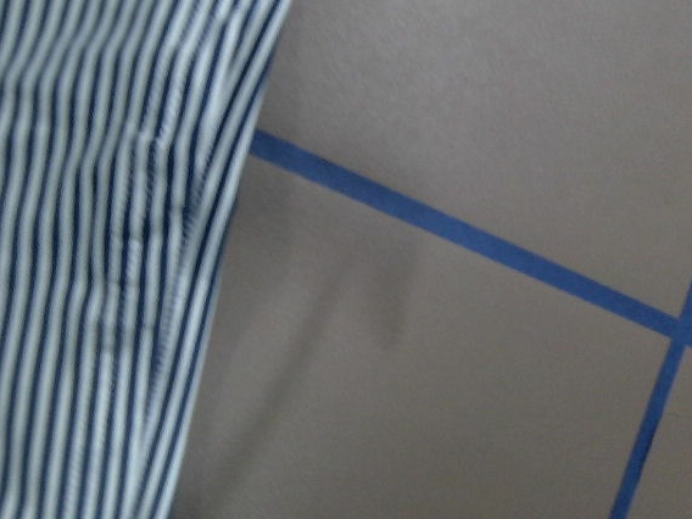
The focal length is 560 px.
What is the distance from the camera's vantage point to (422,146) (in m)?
0.228

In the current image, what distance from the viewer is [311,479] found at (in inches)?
8.78

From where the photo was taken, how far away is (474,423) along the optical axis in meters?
0.242

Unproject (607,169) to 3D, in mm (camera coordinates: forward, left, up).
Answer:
(254, -117, 40)

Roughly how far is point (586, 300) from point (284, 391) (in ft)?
0.464

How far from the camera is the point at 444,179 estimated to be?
231 mm

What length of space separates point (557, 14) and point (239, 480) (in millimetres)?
232

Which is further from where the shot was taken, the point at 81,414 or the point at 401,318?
the point at 401,318

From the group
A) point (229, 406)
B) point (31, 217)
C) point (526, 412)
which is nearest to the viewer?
point (31, 217)

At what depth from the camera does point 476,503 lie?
245mm

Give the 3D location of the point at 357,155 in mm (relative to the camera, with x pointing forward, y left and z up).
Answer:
(219, -4, 41)

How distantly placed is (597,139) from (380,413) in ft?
0.503

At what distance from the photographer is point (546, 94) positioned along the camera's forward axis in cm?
24.3

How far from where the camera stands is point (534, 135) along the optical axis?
0.795 feet

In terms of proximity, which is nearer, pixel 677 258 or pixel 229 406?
pixel 229 406

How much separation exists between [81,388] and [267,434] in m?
0.070

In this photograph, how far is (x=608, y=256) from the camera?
0.257 metres

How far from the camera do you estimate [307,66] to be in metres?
0.211

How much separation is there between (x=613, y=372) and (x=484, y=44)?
0.520 ft

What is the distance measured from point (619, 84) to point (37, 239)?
24.4 centimetres

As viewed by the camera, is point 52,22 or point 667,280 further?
point 667,280

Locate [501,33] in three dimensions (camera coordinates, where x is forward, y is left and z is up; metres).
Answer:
(0.235, -0.065, 0.094)

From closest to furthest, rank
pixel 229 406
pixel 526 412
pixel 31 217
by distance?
pixel 31 217, pixel 229 406, pixel 526 412
